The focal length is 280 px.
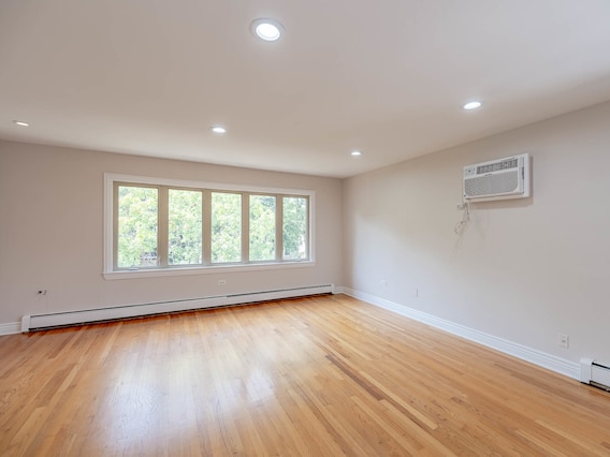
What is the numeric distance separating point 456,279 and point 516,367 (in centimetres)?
115

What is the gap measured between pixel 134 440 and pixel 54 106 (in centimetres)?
283

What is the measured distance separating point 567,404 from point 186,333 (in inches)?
152

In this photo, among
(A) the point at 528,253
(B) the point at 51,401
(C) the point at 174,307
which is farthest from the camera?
(C) the point at 174,307

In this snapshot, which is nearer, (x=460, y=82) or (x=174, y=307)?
(x=460, y=82)

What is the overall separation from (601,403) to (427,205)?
2.62 meters

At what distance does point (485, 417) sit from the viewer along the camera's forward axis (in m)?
1.94

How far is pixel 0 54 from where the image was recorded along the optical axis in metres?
1.90

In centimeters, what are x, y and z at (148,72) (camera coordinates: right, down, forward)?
(-109, -109, 205)

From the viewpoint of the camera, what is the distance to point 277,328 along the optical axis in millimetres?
3797

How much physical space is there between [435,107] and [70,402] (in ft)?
12.5

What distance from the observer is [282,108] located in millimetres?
2601

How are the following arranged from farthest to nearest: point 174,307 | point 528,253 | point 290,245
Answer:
point 290,245
point 174,307
point 528,253

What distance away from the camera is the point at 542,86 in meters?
2.08

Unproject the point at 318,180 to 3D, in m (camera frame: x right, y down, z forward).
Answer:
(0.29, -0.97, 5.75)

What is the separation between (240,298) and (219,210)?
157 cm

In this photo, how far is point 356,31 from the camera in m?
1.55

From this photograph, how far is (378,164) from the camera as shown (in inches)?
185

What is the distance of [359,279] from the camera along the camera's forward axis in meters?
5.46

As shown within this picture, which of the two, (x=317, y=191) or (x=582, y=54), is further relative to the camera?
(x=317, y=191)

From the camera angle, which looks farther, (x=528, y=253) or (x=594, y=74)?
(x=528, y=253)

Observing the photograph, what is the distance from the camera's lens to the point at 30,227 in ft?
12.7

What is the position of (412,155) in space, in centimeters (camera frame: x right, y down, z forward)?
(160, -108, 408)
